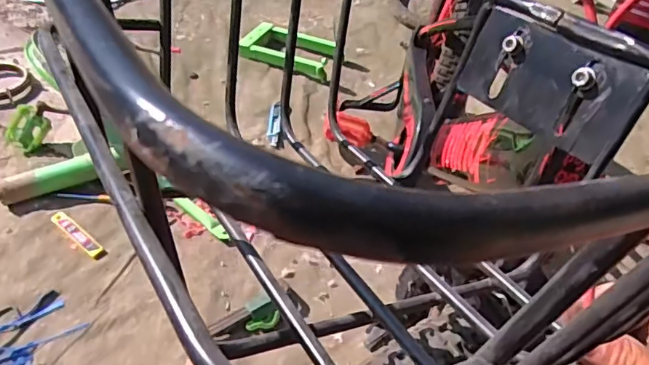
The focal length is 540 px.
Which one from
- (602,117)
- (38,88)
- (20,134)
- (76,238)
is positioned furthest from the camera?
(38,88)

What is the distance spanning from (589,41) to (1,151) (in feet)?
3.774

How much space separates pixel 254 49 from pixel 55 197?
2.035 ft

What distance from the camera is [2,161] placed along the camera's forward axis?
1083 millimetres

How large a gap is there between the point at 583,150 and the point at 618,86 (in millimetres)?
32

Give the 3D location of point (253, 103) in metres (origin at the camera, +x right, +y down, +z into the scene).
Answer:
(-0.169, -0.188, 1.292)

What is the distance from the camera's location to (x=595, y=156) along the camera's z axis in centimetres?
24.9

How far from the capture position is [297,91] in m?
1.323

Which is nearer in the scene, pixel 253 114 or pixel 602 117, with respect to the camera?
pixel 602 117

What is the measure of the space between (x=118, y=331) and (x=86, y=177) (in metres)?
0.330

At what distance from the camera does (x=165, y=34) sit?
27.7 centimetres

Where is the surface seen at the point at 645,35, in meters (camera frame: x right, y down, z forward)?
(0.170, -0.078, 0.286)

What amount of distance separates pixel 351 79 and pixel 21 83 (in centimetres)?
77.0

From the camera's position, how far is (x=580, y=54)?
0.256 metres

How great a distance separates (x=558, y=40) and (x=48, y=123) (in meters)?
1.070

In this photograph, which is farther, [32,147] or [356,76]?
[356,76]

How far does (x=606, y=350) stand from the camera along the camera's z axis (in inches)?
10.85

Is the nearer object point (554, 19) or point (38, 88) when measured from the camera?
point (554, 19)

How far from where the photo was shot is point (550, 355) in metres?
0.149

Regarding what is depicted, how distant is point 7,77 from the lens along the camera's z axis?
1.211m

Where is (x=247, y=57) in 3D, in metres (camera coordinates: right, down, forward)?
(-0.199, -0.325, 1.400)

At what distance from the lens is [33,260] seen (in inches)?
37.28

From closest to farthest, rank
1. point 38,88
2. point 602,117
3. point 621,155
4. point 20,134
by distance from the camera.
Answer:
point 602,117 < point 20,134 < point 38,88 < point 621,155
